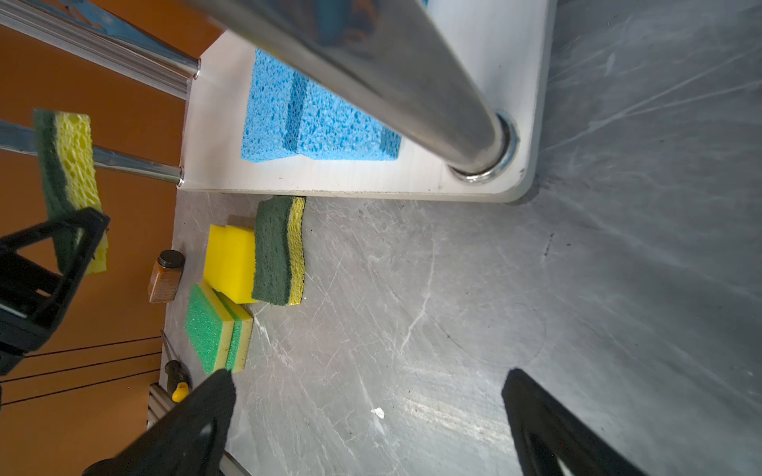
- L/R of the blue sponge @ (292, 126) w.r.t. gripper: Left.
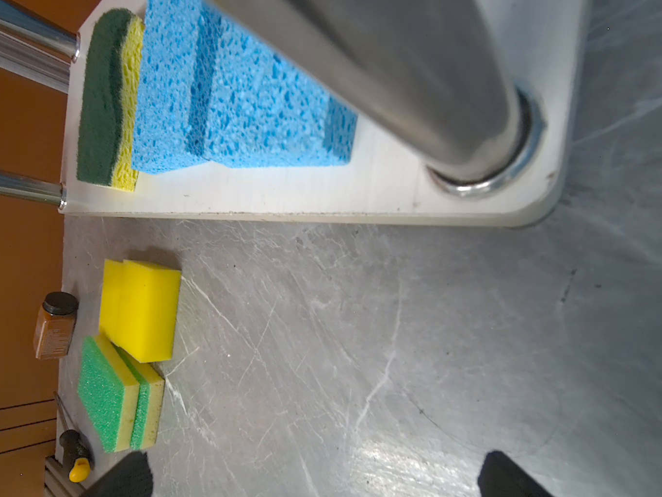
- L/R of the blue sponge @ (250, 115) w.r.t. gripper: Left.
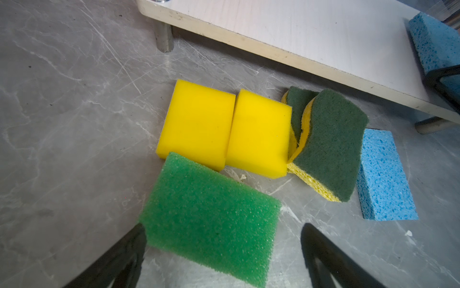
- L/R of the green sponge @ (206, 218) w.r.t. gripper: Left.
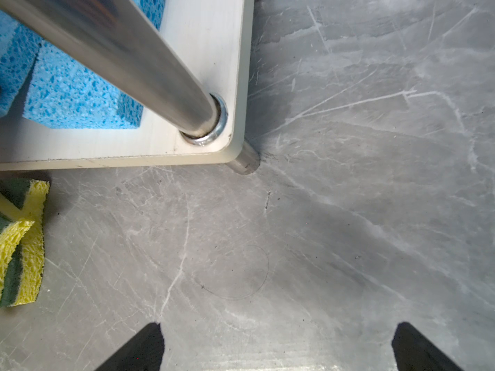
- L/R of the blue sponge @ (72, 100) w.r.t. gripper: Left.
